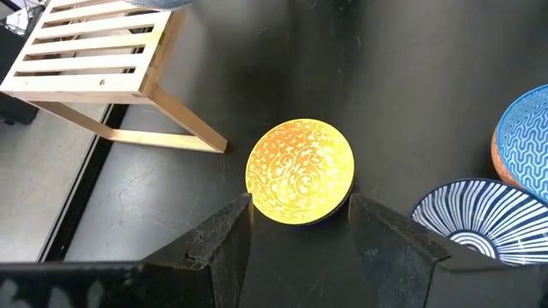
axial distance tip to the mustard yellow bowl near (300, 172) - 22.6 cm
